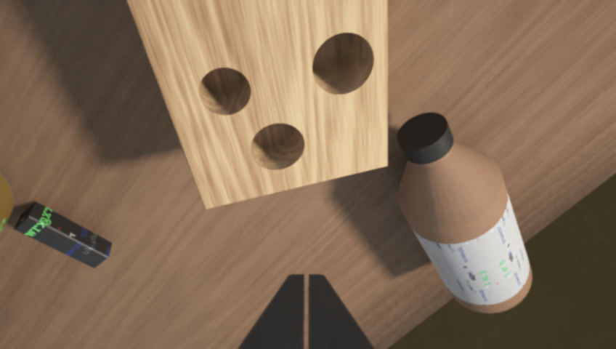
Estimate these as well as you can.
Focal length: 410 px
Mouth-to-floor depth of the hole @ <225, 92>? 2 cm
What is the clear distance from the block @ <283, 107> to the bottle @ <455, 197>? 2 cm
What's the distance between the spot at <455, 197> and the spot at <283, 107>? 12 cm
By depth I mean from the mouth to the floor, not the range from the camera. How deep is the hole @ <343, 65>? 3 cm
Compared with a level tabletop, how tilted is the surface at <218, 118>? 1 deg
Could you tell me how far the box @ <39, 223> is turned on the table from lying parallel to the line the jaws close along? 53 deg
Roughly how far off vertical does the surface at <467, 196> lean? 58 deg
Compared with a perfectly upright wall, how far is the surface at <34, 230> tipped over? 90 deg
